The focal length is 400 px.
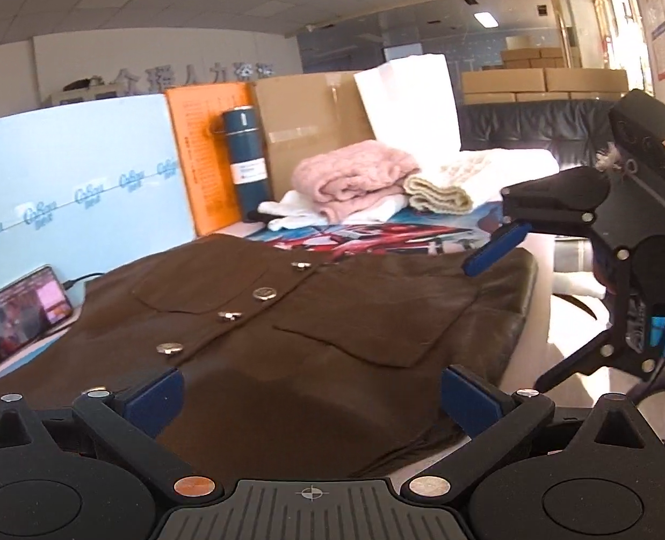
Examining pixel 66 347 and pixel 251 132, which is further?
pixel 251 132

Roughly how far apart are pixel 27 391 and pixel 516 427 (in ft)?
1.143

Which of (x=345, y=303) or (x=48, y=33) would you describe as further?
(x=48, y=33)

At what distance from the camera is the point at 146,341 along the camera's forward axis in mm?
293

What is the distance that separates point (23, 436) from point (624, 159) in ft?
1.051

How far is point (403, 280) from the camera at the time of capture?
34.9cm

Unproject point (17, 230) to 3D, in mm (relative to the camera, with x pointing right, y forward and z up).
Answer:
(-375, 370, 48)

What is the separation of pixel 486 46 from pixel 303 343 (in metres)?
6.099

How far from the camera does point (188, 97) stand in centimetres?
64.6

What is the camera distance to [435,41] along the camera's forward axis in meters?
5.085

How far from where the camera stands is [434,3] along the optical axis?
14.940ft

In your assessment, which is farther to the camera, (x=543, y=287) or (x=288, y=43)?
(x=288, y=43)

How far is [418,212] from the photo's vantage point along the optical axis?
59.1 cm

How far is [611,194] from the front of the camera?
0.219 m

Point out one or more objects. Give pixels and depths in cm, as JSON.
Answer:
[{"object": "vest", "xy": [259, 327], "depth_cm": 30.8}, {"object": "flask", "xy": [245, 160], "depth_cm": 69.8}]

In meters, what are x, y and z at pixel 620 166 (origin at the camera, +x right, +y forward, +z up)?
(0.193, 0.211, 0.069)

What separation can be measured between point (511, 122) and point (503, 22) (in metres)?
4.357

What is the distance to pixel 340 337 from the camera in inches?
10.85
